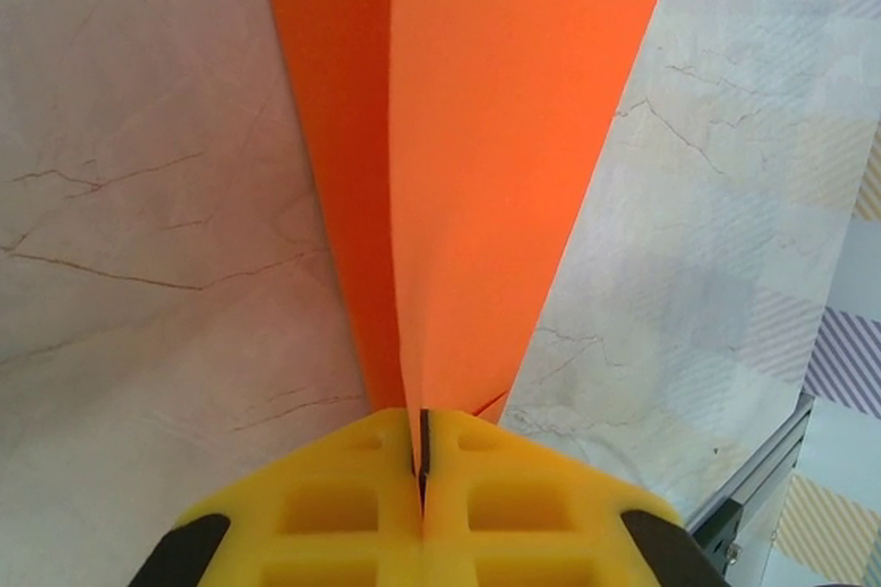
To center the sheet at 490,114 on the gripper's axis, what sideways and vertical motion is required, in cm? Right by 1.6 cm, up by 2.9 cm
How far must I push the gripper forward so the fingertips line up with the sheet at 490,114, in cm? 7.3 cm
